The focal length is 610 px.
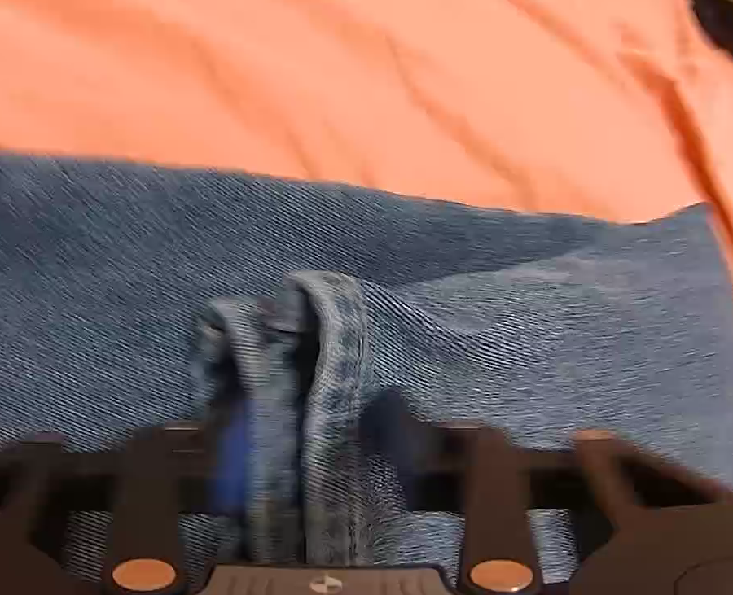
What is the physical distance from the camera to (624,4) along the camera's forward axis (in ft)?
1.710

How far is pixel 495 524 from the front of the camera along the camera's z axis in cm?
7.3

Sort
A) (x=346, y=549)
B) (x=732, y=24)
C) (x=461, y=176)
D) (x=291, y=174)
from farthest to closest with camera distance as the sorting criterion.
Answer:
1. (x=732, y=24)
2. (x=461, y=176)
3. (x=291, y=174)
4. (x=346, y=549)

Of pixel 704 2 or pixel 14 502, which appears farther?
pixel 704 2

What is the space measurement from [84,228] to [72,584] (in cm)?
12.2

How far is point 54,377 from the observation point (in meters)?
0.135

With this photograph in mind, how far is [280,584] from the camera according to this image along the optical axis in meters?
0.061

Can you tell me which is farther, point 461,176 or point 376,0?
point 376,0

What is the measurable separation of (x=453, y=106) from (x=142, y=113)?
0.503 ft

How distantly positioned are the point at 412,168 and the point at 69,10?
0.534ft

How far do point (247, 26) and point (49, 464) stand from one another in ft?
0.731

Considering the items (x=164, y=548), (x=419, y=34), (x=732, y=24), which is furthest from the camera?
(x=732, y=24)

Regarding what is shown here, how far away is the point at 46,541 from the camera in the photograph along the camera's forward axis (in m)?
0.067

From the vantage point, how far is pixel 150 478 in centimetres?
8.0

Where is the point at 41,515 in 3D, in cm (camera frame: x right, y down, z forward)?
(-4.3, 3.0, 6.8)

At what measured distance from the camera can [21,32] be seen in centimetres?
18.9

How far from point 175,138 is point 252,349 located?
0.101 metres

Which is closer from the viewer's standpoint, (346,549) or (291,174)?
(346,549)

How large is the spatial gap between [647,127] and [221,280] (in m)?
0.350

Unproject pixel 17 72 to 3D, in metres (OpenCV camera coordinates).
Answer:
(-0.129, -0.082, 0.181)

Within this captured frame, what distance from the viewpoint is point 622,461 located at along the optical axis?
8.7cm

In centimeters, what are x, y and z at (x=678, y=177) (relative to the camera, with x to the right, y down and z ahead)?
(21.7, -7.9, 36.7)

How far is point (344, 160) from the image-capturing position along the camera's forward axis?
23.2 cm
